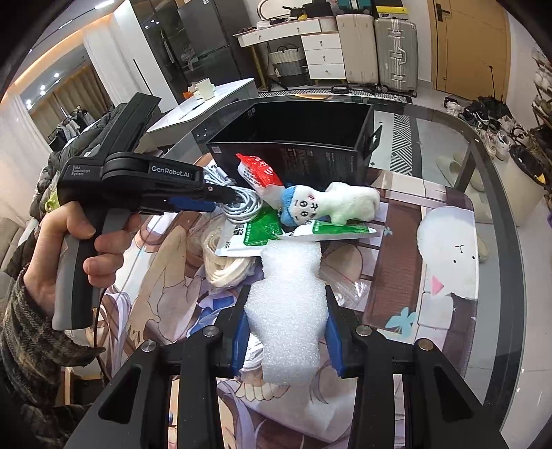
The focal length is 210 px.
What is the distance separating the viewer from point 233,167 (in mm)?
235

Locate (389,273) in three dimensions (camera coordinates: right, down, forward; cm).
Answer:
(8.8, 2.9, 16.4)

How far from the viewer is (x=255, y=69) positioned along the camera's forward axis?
1.689 metres

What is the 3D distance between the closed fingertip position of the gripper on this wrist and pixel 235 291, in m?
0.075

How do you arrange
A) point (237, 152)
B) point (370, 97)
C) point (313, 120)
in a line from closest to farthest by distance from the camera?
1. point (237, 152)
2. point (313, 120)
3. point (370, 97)

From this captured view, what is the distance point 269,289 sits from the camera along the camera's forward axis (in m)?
0.106

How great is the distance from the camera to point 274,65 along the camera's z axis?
156.9 centimetres

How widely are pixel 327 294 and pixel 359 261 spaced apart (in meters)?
0.083

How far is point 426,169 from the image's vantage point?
0.752 meters

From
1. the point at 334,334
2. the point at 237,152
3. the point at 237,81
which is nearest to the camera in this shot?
the point at 334,334

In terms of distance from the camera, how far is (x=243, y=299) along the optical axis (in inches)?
4.01

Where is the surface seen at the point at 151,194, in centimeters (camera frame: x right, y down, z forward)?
(-10.3, -3.4, 13.6)

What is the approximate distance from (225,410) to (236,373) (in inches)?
4.44

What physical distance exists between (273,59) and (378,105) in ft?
6.105

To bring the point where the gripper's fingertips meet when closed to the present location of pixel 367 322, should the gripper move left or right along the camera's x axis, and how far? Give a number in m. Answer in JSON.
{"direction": "right", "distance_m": 0.062}

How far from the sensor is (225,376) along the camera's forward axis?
0.208 ft

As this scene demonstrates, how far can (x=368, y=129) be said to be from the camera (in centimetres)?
18.6

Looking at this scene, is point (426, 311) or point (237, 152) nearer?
point (426, 311)

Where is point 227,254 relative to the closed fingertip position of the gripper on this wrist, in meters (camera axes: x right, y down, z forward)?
(-0.052, -0.024, 0.049)

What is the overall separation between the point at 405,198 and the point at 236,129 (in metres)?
0.226

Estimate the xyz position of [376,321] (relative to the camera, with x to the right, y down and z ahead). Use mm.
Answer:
(70, 63, 145)

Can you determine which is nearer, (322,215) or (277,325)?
(277,325)

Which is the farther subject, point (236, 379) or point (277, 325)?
point (236, 379)

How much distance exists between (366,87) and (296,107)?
1.707 metres

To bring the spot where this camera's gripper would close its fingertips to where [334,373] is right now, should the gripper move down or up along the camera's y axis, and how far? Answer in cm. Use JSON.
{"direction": "down", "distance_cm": 6.2}

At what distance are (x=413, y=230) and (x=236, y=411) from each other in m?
0.226

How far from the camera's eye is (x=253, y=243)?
183 mm
